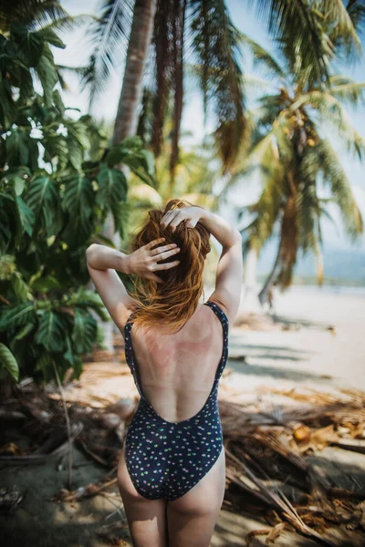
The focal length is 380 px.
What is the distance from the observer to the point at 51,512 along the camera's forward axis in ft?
8.72

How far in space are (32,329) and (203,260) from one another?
1.89 meters

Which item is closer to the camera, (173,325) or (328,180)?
(173,325)

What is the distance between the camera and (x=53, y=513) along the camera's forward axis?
2.65 metres

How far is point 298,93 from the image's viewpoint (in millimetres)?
13828

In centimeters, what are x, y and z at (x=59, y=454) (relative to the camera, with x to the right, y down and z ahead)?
(-106, 157, 330)

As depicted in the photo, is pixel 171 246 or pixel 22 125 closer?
pixel 171 246

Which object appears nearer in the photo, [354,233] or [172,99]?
[172,99]

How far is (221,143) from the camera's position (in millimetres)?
6777

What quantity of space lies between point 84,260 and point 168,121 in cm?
933

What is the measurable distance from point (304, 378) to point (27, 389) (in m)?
4.40

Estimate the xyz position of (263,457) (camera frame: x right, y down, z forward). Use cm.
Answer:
(71, 162, 335)

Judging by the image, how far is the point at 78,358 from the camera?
3008 mm

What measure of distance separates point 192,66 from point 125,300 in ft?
22.5

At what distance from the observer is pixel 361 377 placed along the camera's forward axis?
653 cm

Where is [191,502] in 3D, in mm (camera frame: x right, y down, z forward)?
(33, 864, 1435)

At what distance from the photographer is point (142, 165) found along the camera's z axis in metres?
2.96

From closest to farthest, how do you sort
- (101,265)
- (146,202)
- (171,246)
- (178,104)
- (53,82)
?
(171,246)
(101,265)
(53,82)
(178,104)
(146,202)

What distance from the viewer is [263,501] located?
2793 millimetres

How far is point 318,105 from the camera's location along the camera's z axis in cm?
1286

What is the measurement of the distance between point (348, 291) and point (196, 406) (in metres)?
43.1

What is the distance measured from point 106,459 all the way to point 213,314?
2.51 m

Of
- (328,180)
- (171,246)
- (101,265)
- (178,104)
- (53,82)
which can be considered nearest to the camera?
(171,246)
